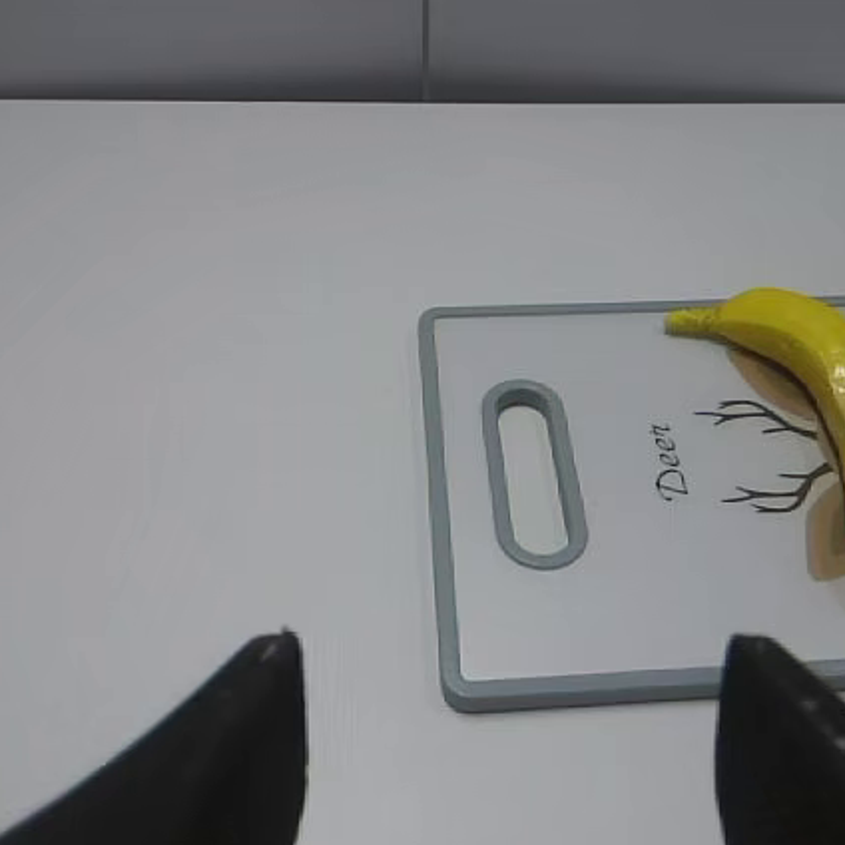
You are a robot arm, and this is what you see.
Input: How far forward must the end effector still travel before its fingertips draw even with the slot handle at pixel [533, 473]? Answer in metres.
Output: 0.321 meters
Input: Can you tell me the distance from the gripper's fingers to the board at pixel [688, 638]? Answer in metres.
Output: 0.289 meters
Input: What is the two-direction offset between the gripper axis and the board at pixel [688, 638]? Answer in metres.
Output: Right 0.076 meters, down 0.138 meters
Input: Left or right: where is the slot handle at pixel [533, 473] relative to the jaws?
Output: Right
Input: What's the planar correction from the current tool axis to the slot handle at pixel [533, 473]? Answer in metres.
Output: Right 0.015 meters, down 0.098 meters
